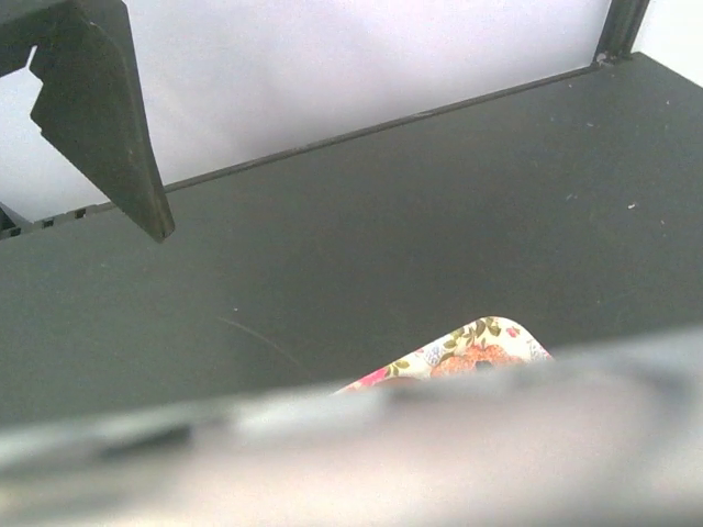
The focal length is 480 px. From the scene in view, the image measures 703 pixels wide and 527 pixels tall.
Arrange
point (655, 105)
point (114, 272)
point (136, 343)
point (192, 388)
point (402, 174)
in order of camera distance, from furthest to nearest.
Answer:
point (655, 105)
point (402, 174)
point (114, 272)
point (136, 343)
point (192, 388)

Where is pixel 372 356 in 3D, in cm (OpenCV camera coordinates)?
(1.4, 6.1, 31.1)

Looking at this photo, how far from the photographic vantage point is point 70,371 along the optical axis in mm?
321

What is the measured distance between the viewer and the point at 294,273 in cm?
36.3

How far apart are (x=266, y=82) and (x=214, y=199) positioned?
14.0cm

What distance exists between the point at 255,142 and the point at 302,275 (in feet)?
0.73

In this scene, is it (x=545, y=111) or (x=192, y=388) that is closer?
(x=192, y=388)

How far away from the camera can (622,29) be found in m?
0.56

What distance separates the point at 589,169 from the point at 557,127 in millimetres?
67

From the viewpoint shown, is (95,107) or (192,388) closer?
(95,107)

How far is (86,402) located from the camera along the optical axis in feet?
1.00

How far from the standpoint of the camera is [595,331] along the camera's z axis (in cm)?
31.1

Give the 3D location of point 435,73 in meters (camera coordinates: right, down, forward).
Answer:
(0.096, -0.217, 0.541)

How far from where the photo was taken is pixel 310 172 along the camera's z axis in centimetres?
44.3

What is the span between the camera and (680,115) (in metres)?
0.46

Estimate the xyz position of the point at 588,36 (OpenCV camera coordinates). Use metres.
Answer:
(0.293, -0.281, 0.581)

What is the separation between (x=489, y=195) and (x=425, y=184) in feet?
0.18

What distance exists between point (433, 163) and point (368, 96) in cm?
14.3

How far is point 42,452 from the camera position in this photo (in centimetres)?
27.8

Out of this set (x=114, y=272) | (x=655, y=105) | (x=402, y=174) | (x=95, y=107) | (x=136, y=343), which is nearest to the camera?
(x=95, y=107)

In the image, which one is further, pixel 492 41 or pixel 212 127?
pixel 492 41

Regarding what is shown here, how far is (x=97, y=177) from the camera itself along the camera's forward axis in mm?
198

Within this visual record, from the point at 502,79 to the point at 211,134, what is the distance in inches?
13.92
